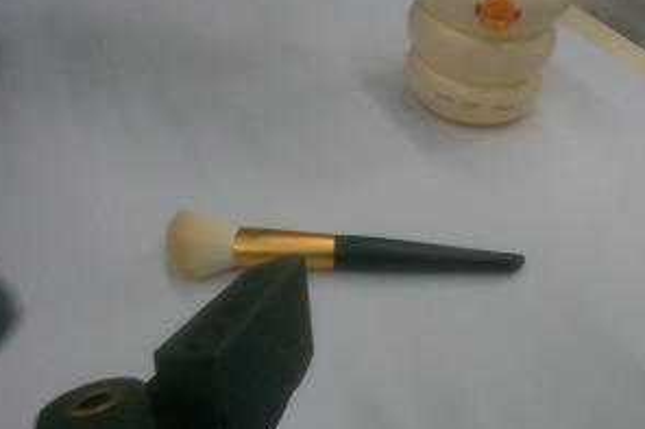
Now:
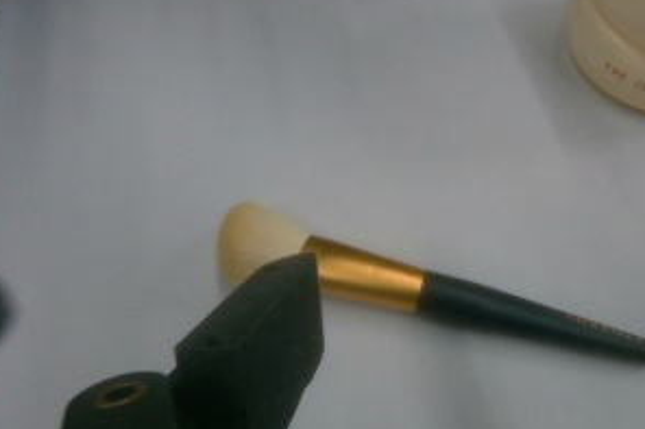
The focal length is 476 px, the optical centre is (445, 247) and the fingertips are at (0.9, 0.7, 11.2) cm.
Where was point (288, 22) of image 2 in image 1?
[188, 97]
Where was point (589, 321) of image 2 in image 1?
[470, 249]
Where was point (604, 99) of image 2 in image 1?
[443, 121]
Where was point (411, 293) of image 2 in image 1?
[327, 252]
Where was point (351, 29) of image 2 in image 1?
[241, 97]
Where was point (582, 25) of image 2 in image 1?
[416, 74]
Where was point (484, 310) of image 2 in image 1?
[390, 255]
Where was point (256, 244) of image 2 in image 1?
[201, 243]
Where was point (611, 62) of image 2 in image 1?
[441, 93]
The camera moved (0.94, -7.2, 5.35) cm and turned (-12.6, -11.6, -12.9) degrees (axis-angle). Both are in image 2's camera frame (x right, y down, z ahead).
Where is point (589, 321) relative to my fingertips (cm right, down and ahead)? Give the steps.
In image 1: (470, 249)
Lens distortion: small
Without the rotation = (470, 249) rotated by (12.6, 11.6, 12.9) degrees = (581, 159)
Disparity in y = 159 − 321 = -162 px
Pixels from centre = 159 − 247 = -88 px
Depth = (focal length × move down − pixels from centre × move ahead) / disparity = (476 × (-7.2) − (-88) × 5.35) / (-162) = (-3427.2 − (-470.8)) / (-162) = -2956.4 / (-162) = 18.2 cm
Right of the camera = (x − centre x) × depth / focal length = (589 − 445) × 18.2 / 476 = 5.5 cm
Down from the camera = (y − centre y) × depth / focal length = (321 − 247) × 18.2 / 476 = 2.8 cm
Offset = (right, down, depth) − fingertips = (5.5, 2.8, 18.2) − (0.9, 0.7, 11.2) = (4.6, 2.1, 7.0) cm
Between the fingers? no
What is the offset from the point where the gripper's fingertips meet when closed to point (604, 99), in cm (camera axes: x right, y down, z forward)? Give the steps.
In image 1: (443, 121)
Lens distortion: small
Without the rotation = (443, 121) rotated by (12.6, 11.6, 12.9) degrees = (589, 10)
Disparity in y = 10 − 99 = -89 px
Pixels from centre = 10 − 247 = -237 px
Depth = (focal length × move down − pixels from centre × move ahead) / disparity = (476 × (-7.2) − (-237) × 5.35) / (-89) = (-3427.2 − (-1267.95)) / (-89) = -2159.25 / (-89) = 24.3 cm
Right of the camera ≈ 8.2 cm
Down from the camera ≈ -7.7 cm
Offset = (right, down, depth) − fingertips = (8.2, -7.7, 24.3) − (0.9, 0.7, 11.2) = (7.3, -8.4, 13.1) cm
Between the fingers? no
